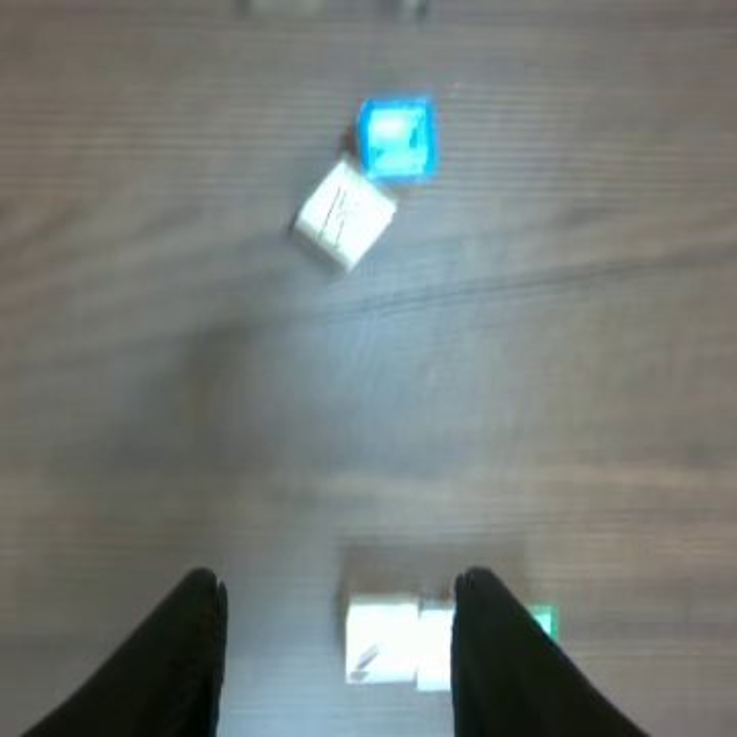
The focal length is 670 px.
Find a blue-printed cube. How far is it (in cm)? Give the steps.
Pixel: (398, 119)
Opposite edges: (398, 99), (398, 183)
Size in pixels = 183 − 99 = 84 px
Physical size ≈ 3.3 cm
Depth = focal length × physical size ÷ size in pixels = 670 × 3.3 ÷ 84 = 26.3 cm
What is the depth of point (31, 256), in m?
0.290
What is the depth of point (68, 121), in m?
0.288
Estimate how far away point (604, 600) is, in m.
0.316
